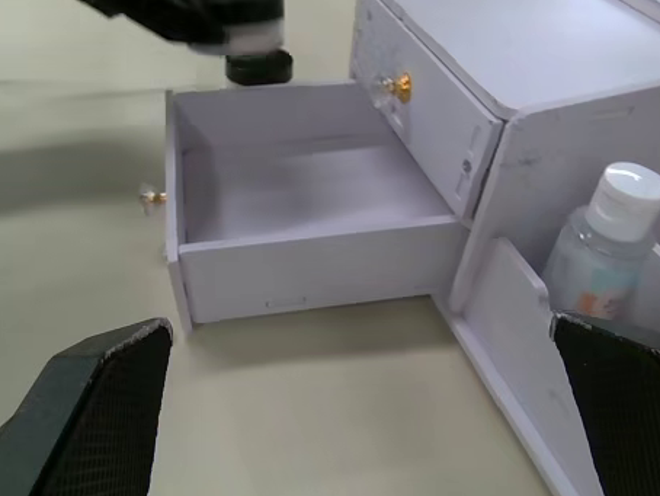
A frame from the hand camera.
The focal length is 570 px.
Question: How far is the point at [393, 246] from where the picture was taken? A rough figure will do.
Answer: around 0.27 m

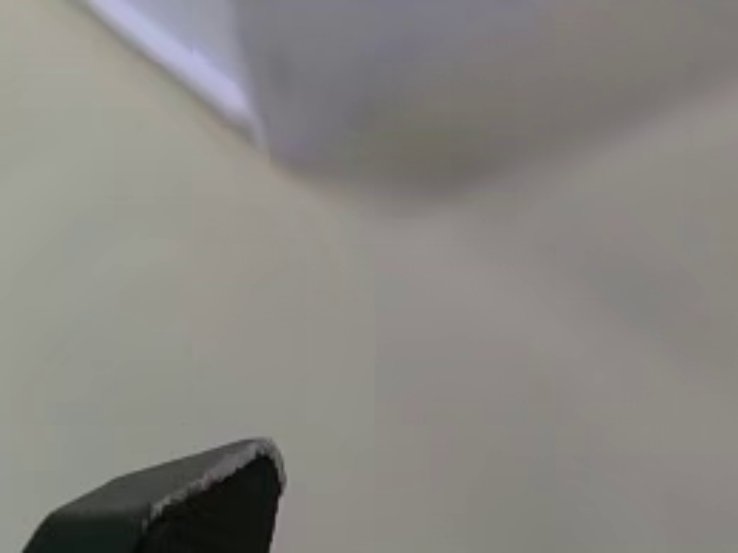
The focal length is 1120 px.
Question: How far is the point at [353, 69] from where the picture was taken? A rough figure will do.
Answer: around 0.30 m

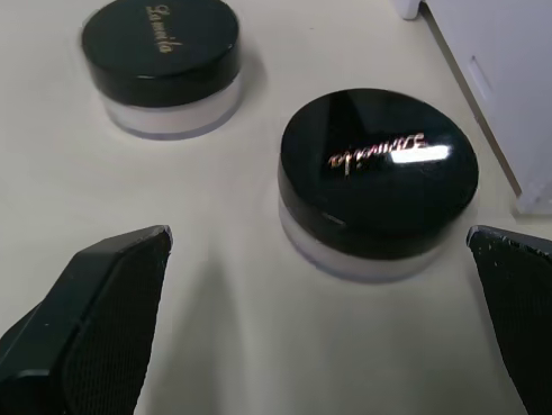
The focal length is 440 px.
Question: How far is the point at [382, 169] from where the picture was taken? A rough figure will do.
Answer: around 0.11 m

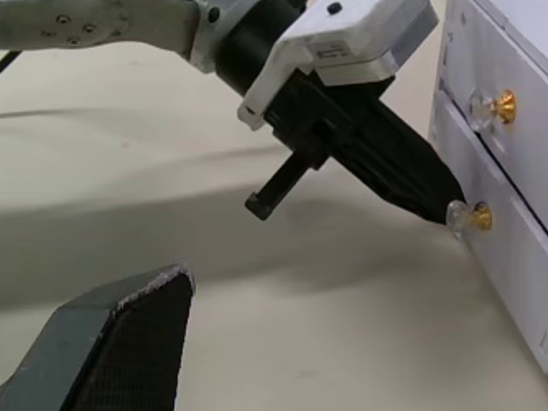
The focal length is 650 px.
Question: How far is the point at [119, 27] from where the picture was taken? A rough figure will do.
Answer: around 0.29 m

